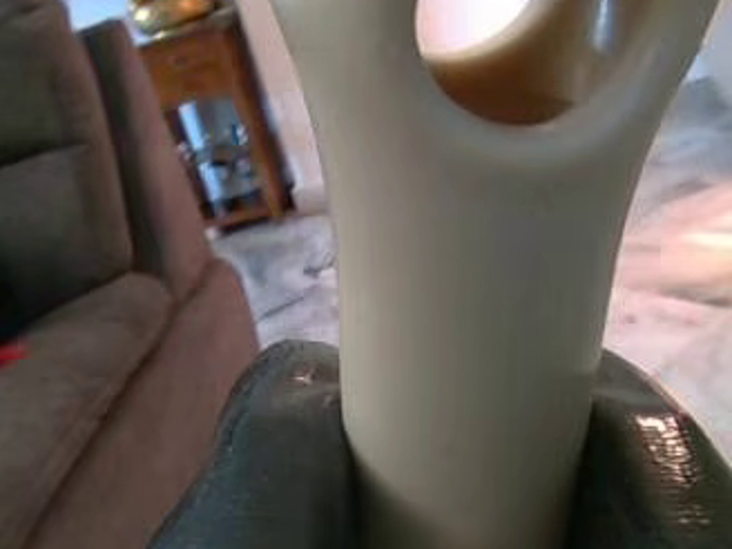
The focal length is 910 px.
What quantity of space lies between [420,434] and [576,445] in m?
0.014

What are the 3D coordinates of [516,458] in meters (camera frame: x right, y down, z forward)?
(0.012, 0.014, 0.068)

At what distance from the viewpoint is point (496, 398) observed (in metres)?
0.066

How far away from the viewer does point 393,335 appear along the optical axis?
6.5cm

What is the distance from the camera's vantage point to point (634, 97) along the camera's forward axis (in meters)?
0.061

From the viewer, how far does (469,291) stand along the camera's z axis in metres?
0.062

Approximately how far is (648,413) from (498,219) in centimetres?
2.8

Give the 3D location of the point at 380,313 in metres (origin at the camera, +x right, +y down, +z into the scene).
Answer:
(0.001, 0.003, 0.065)

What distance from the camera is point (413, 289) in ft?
0.206

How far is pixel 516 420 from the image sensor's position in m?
0.067

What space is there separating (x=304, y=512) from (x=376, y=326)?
0.014 metres

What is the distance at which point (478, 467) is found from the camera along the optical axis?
2.68 inches

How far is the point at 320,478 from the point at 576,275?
0.024 m

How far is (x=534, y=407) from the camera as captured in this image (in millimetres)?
67

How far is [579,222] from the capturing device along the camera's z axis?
62 millimetres

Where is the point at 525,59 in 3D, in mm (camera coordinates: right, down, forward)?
(12, -16, 66)

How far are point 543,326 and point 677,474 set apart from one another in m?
0.017
